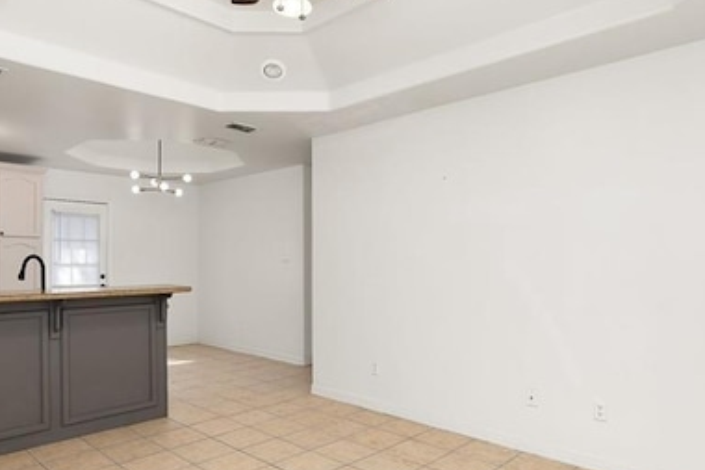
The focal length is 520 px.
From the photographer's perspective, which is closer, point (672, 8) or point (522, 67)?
point (672, 8)

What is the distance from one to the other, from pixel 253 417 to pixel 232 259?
3515 millimetres

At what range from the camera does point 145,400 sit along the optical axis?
13.4 ft

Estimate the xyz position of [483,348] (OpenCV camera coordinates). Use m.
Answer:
(0.96, 0.85, 3.87)

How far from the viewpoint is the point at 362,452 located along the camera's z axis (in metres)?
3.50

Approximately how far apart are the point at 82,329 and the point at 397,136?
9.62 ft

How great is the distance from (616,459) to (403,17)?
3.04m

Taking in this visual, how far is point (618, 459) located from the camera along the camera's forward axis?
10.5 feet

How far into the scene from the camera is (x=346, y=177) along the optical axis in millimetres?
4865

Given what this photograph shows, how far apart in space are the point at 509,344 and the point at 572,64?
189cm

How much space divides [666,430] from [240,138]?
4197 mm

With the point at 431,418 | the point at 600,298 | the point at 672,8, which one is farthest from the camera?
the point at 431,418

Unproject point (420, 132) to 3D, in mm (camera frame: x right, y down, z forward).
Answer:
(535, -816, 4328)

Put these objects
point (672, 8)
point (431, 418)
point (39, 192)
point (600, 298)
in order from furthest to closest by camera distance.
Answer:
point (39, 192) > point (431, 418) > point (600, 298) > point (672, 8)

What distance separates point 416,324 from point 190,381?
2.69 m

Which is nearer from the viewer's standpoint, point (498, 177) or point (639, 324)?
point (639, 324)

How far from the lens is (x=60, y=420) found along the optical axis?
3.57 meters

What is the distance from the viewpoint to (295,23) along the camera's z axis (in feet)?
11.8

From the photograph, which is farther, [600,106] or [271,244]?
[271,244]

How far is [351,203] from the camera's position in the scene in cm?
480

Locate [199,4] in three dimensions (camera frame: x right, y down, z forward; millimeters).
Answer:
(-984, -1452, 3349)

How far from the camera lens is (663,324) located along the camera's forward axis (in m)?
3.11

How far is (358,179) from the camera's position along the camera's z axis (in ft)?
15.6
